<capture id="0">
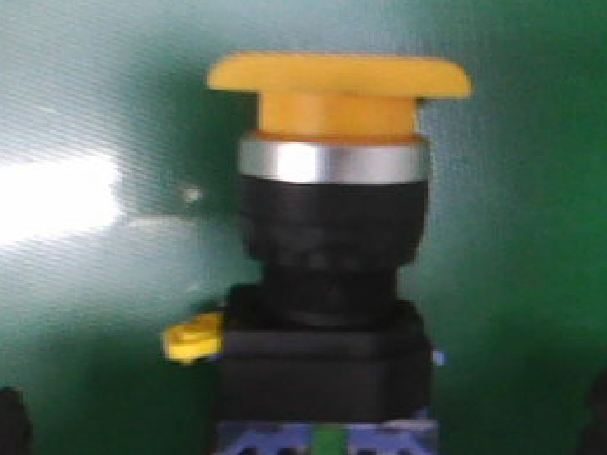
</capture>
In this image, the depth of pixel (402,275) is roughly 14.9 cm.
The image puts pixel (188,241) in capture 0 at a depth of 14.6 cm.
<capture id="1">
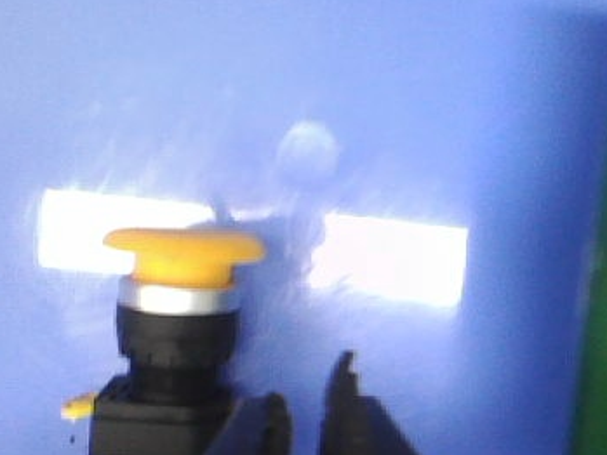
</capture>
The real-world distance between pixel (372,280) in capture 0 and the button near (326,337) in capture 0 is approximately 1.0 cm.
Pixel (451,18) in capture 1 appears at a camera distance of 22.5 cm.
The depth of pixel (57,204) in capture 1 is 22.5 cm.
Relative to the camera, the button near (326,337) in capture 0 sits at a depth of 11.4 cm.
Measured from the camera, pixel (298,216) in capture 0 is 11.1 cm away.
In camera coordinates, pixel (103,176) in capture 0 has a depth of 14.5 cm.
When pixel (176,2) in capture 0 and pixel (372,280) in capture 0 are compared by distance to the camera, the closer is pixel (372,280) in capture 0.
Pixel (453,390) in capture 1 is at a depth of 22.1 cm.
